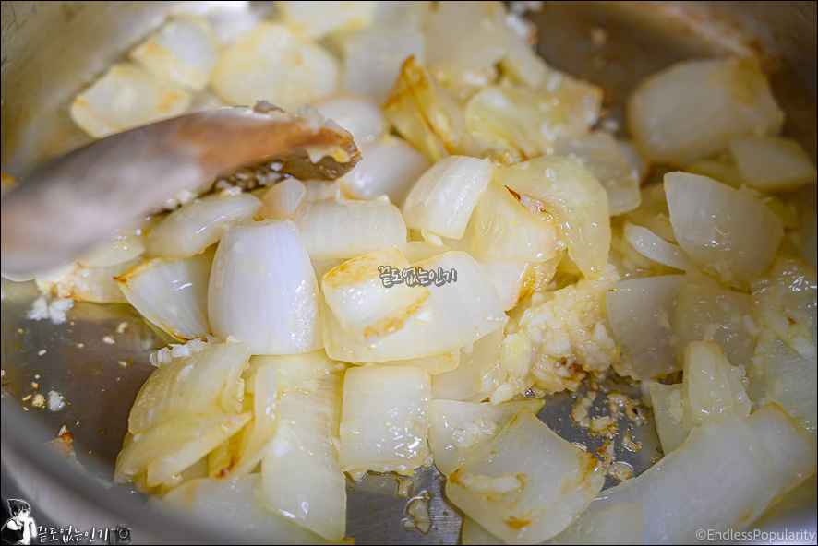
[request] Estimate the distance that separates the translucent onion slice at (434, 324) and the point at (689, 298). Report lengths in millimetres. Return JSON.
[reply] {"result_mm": 67}
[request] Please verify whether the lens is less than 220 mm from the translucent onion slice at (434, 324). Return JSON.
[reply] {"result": true}
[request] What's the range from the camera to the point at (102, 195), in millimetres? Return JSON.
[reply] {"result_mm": 169}
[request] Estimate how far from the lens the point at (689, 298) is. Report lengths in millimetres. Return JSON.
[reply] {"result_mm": 187}
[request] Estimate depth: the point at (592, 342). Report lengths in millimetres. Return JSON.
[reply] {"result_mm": 186}
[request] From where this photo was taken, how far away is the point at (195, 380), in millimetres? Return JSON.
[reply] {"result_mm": 163}
